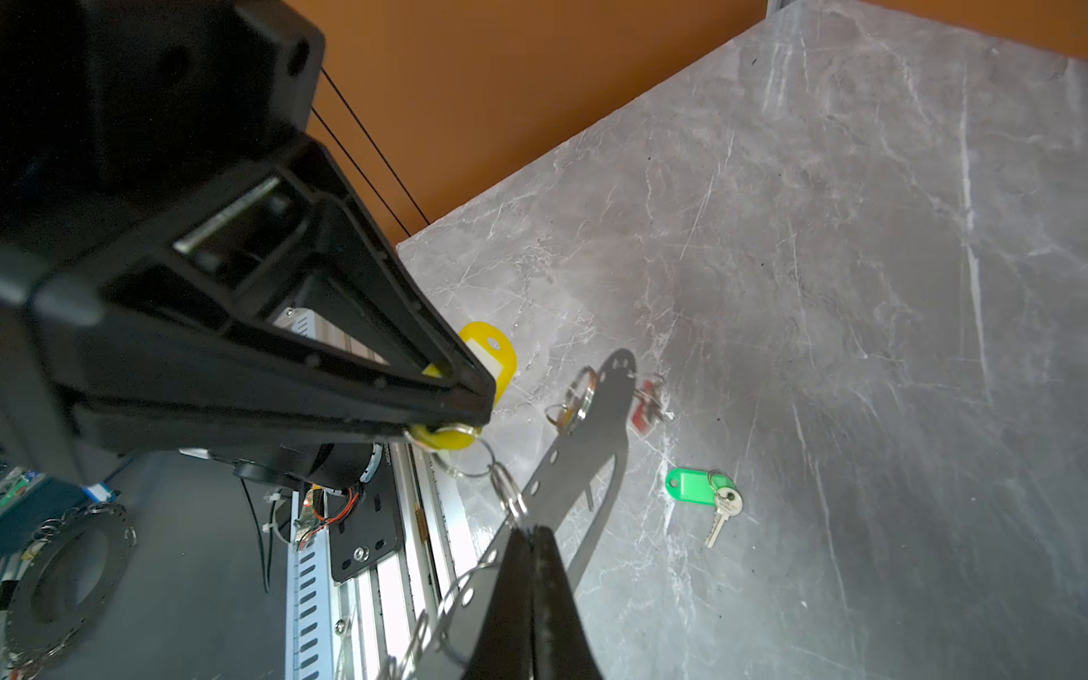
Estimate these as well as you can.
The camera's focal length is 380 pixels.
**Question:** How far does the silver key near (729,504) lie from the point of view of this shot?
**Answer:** Depth: 0.277 meters.

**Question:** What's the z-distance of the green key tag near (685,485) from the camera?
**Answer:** That's 0.293 meters.

